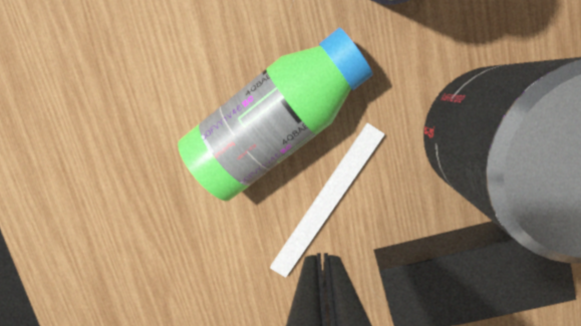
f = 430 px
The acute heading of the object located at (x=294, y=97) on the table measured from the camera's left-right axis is 38 deg.
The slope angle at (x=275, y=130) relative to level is 17 deg.
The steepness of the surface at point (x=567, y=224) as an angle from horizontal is 0 deg.
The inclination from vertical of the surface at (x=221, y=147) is 80 deg.
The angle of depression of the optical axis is 79 deg.
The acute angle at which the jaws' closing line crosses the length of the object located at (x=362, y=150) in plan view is 58 deg.
